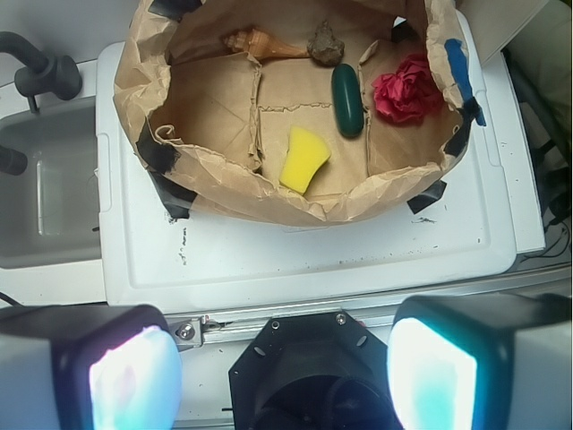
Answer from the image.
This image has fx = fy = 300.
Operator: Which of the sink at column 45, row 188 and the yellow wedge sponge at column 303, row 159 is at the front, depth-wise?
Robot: the yellow wedge sponge
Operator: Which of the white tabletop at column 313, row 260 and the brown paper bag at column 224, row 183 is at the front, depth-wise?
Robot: the brown paper bag
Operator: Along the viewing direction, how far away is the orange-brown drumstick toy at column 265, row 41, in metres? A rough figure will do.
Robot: 0.28 metres
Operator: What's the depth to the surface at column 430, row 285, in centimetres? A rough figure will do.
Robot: 28 centimetres
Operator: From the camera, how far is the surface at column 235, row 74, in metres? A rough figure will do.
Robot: 0.30 metres
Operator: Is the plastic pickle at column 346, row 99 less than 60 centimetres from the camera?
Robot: yep
